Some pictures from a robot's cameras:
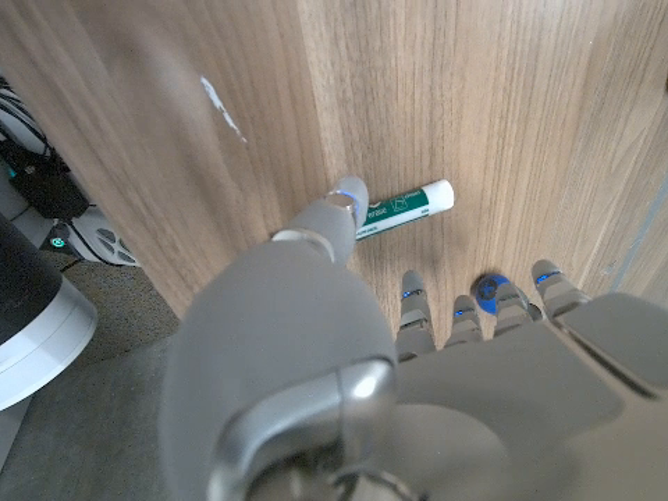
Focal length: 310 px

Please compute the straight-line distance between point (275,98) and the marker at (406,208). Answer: approximately 8.8 cm
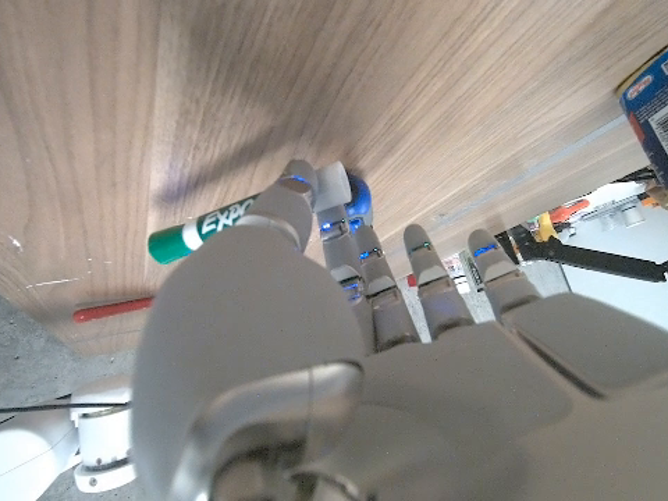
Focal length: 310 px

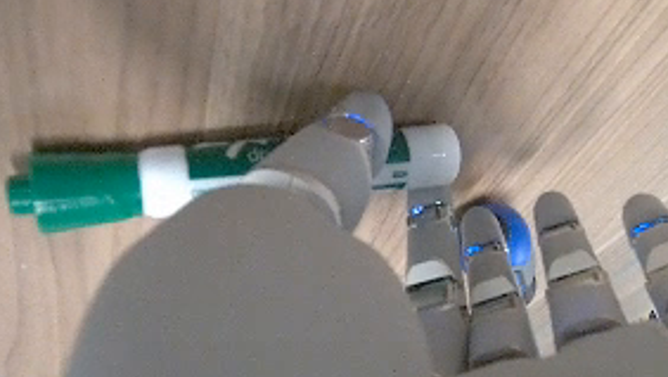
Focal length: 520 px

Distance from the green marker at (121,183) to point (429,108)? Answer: approximately 7.5 cm
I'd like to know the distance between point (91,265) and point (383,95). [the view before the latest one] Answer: approximately 25.9 cm
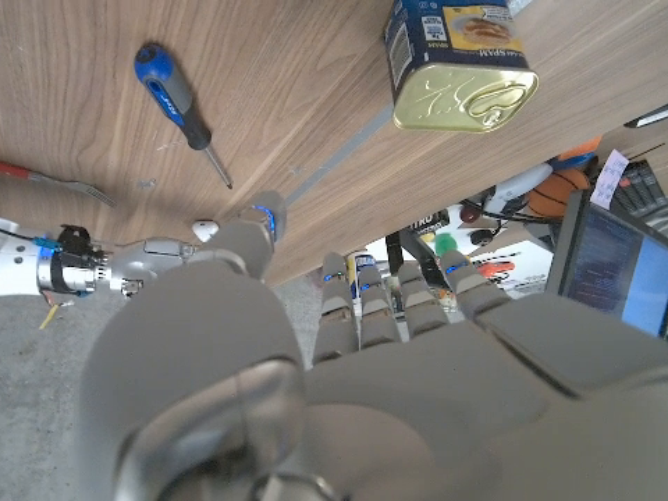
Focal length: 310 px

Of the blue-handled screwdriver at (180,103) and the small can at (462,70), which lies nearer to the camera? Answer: the small can
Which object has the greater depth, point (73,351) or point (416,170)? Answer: point (73,351)
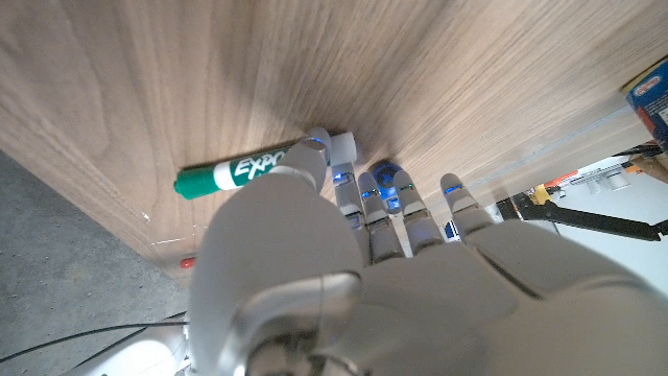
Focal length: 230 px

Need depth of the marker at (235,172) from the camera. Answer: approximately 14.9 cm
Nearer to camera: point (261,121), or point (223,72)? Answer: point (223,72)
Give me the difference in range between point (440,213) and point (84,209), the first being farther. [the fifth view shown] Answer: approximately 37.6 cm
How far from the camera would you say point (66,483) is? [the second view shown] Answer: approximately 59.5 cm
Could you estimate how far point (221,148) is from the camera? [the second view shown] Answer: approximately 16.8 cm
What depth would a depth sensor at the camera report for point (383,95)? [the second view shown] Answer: approximately 16.6 cm
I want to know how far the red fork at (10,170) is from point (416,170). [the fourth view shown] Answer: approximately 55.7 cm
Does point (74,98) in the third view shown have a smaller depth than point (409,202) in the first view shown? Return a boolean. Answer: true
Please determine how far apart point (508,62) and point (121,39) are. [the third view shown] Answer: approximately 8.8 cm
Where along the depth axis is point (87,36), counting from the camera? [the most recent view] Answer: approximately 7.6 cm
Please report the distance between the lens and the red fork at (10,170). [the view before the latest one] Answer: approximately 36.6 cm
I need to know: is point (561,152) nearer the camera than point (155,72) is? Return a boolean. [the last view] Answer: false
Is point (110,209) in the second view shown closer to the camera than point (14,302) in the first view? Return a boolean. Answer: true
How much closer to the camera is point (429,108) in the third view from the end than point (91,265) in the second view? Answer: 11.6 cm
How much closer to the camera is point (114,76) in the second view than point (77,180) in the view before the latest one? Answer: 30.2 cm
